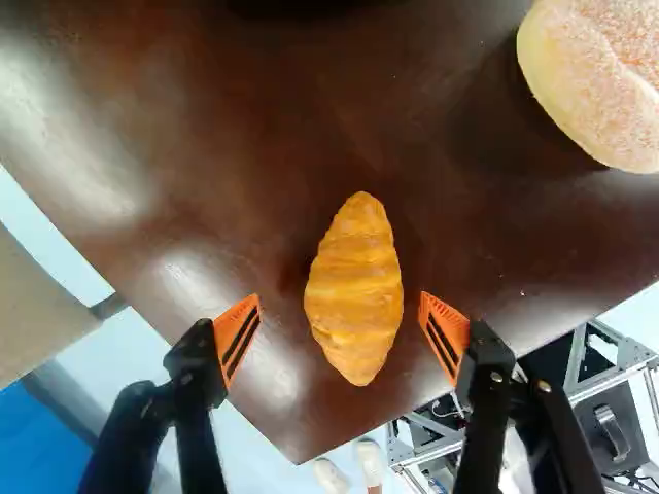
Would the croissant at column 355, row 293 be more than 10 centimetres from the camera in this shot? Format: JSON

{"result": true}

Which sits in front relative to the camera, the spot at column 567, row 316 or the spot at column 585, row 362? Format: JSON

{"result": "spot at column 567, row 316"}

From where this photo was taken, how far away is the spot at column 614, row 93 (centimetres)? Format: JSON

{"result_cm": 10.5}

How much farther from the viewer is the spot at column 280, row 356 than the spot at column 515, row 219 (centimetres)? Format: JSON

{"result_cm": 4.6}

Tell me the distance between the spot at column 515, row 219 and the croissant at column 355, row 293. Report lengths in centimetres. Format: JSON

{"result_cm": 12.5}

Please identify which of the spot at column 596, row 46 and the spot at column 335, row 144 is nearest the camera. Format: JSON

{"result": "spot at column 596, row 46"}

How far from the spot at column 280, row 356 is the spot at column 614, row 93 (centimetres)? Format: JSON

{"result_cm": 26.5}

